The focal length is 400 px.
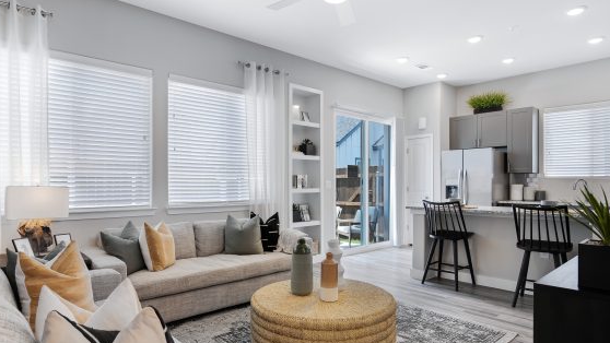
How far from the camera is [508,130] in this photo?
647 cm

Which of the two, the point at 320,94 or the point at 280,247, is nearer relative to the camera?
the point at 280,247

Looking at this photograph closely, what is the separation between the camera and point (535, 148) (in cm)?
630

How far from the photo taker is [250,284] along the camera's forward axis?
3.67m

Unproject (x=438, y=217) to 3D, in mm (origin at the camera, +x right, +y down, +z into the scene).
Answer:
(1512, 527, 4553)

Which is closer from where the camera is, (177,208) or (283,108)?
(177,208)

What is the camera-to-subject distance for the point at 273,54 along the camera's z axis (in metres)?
5.40

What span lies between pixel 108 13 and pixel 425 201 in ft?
12.3

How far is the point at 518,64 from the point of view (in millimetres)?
6108

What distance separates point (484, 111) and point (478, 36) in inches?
84.1

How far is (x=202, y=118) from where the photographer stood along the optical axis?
466 centimetres

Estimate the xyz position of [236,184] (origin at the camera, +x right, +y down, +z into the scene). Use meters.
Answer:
(-0.84, 0.16, 4.92)

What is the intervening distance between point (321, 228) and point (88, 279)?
13.9ft

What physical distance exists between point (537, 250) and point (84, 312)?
11.5ft

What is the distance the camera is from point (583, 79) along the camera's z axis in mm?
6030

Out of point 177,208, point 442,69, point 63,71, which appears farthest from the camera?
point 442,69

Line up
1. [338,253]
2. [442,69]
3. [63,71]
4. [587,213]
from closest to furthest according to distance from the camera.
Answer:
[587,213], [338,253], [63,71], [442,69]

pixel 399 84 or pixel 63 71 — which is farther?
pixel 399 84

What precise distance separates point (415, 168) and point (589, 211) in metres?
5.94

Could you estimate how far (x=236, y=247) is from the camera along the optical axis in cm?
400

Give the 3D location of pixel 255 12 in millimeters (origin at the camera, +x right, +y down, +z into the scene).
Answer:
(-520, -1654, 4280)

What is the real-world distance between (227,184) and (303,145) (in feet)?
4.63

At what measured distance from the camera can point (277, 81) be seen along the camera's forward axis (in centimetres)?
532
